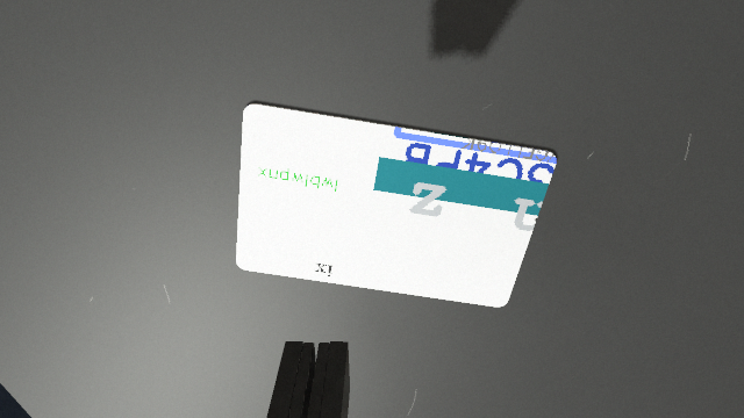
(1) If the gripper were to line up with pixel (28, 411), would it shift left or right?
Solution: Left for pixel (28, 411).
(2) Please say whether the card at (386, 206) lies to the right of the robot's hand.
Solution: yes
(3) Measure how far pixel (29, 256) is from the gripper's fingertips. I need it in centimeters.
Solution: roughly 11.5 cm
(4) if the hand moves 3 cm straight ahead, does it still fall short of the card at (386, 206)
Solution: yes
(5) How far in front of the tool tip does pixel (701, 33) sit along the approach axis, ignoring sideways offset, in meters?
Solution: 0.056 m in the pointing direction.
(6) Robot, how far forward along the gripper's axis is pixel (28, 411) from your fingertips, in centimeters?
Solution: Pixel (28, 411): 6.1 cm.
